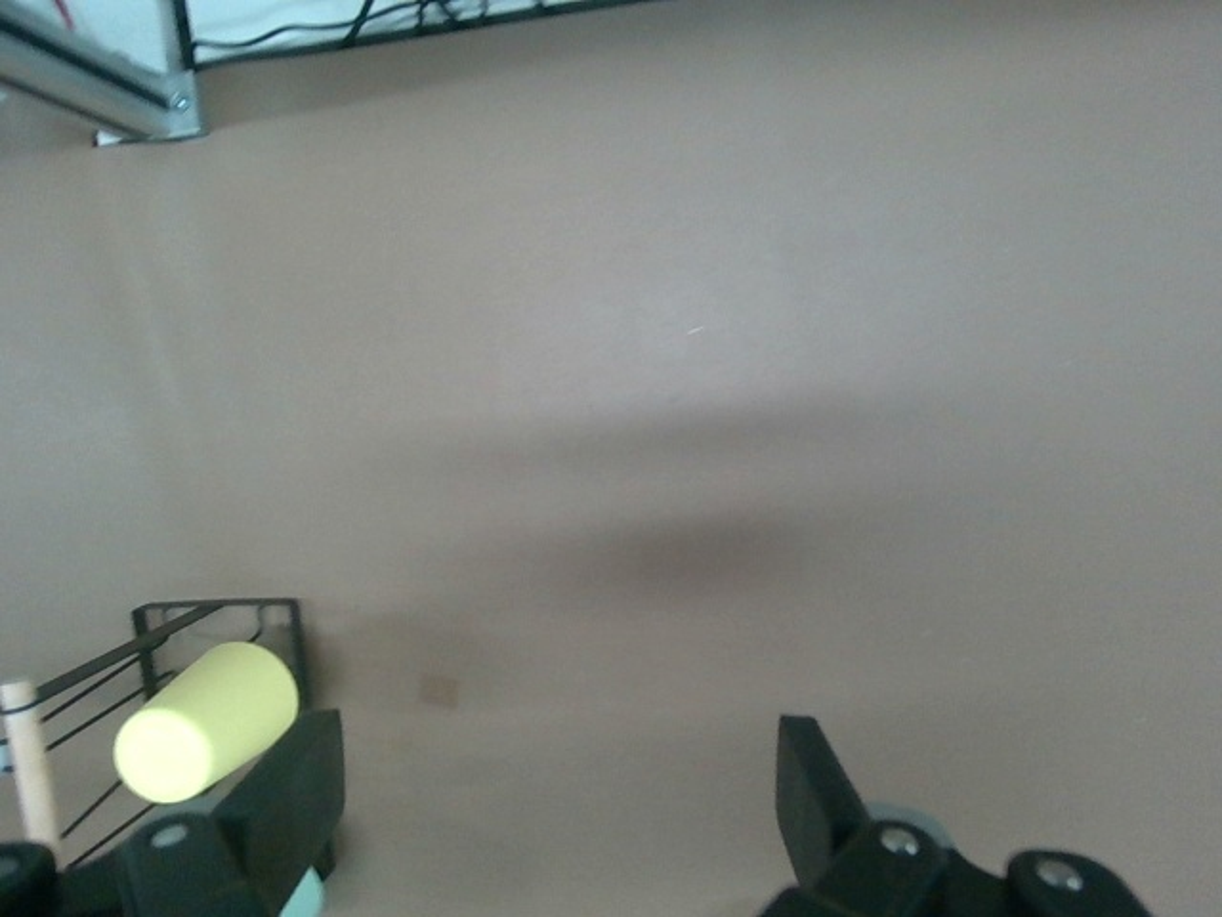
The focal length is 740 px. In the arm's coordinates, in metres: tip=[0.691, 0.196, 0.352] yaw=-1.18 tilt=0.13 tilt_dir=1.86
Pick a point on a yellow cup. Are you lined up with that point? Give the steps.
Yellow cup: at (207, 719)
Where the gripper would land: (659, 494)
Offset right in the image ≈ -0.260 m
Offset up in the image ≈ -0.116 m
Image right, in the arm's axes = (cos(yaw), sin(yaw)) = (cos(-1.18), sin(-1.18)) = (0.381, -0.925)
Image up, in the arm's axes = (-sin(yaw), cos(yaw)) = (0.925, 0.381)
Move = offset right · image right + offset up · image up = -0.260 · (0.381, -0.925) + (-0.116) · (0.925, 0.381) = (-0.206, 0.196) m
Goal = tip + move = (0.691, 0.196) + (-0.206, 0.196) = (0.485, 0.392) m
Length of the move = √((-0.206)² + 0.196²) = 0.284 m
Lined up (within 0.02 m)? 0.284 ≥ 0.02, so no
